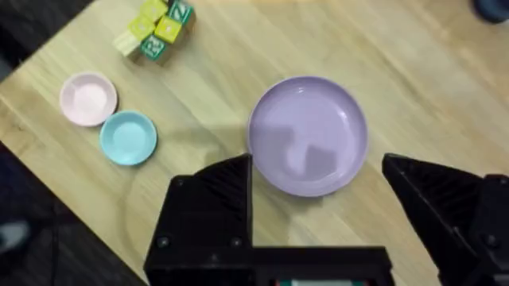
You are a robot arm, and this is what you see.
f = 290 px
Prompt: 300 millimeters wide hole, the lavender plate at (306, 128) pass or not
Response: Yes

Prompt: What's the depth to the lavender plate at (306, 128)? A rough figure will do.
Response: Approximately 45 centimeters.

